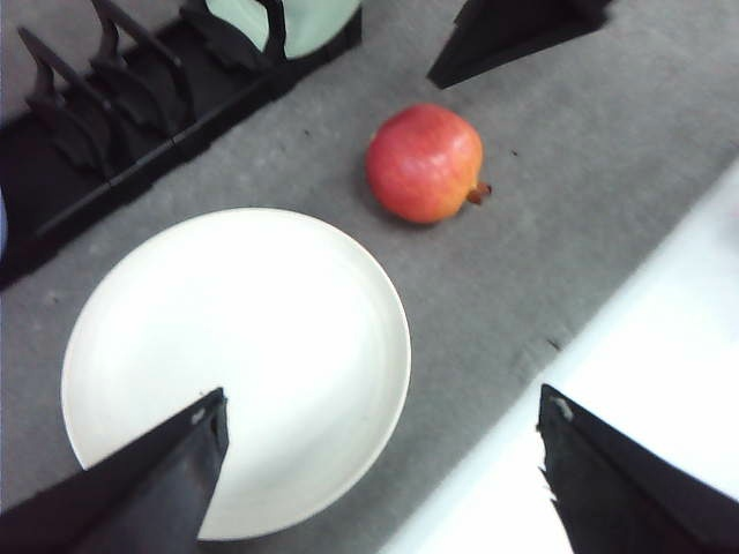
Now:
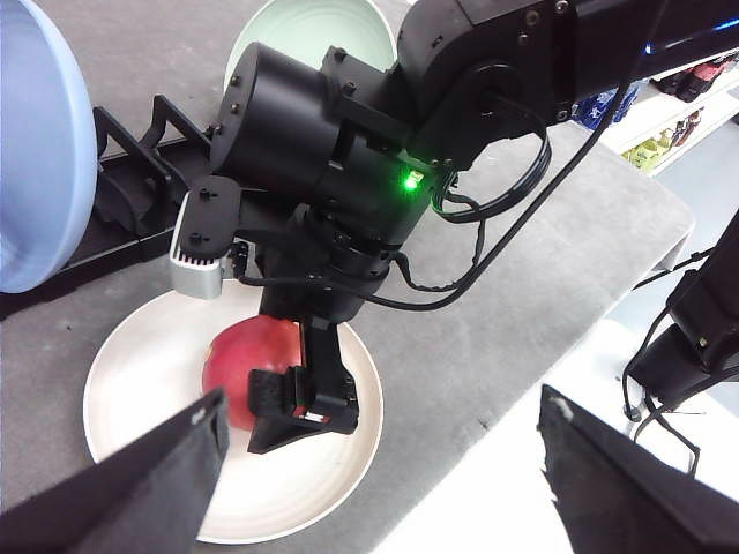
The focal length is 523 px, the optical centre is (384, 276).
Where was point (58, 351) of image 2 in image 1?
[52, 327]
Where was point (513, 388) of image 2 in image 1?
[598, 288]
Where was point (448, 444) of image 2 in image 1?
[506, 377]
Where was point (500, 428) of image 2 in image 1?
[579, 345]
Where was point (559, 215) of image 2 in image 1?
[677, 15]
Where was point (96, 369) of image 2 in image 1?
[78, 351]
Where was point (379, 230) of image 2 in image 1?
moved
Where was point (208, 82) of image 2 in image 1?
out of view
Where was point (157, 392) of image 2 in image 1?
[153, 362]
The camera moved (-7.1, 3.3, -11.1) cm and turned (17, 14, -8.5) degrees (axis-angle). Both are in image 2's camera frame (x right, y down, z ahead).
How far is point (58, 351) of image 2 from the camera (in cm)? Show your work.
Match in image 1: (52, 327)
Lens distortion: small
Corrected for the turn = (52, 327) rotated by (-17, -14, 8.5) degrees = (-221, 447)
Parallax in x = -221 - 58 = -279 px
Pixels from centre = -221 - 384 = -605 px
Depth = (focal length × move right - pixels from centre × move ahead) / parallax = (523 × (-7.1) - (-605) × (-11.1)) / (-279) = (-3713.3 - 6715.5) / (-279) = -10428.8 / (-279) = 37.4 cm
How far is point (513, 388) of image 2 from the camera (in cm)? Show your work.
Match in image 1: (598, 288)
Lens distortion: small
Corrected for the turn = (598, 288) rotated by (-17, -14, 8.5) degrees = (452, 466)
Parallax in y = 466 - 388 = 78 px
Pixels from centre = 466 - 276 = 190 px
Depth = (focal length × move down - pixels from centre × move ahead) / parallax = (523 × 3.3 - 190 × (-11.1)) / 78 = (1725.9 - (-2109)) / 78 = 3834.9 / 78 = 49.2 cm
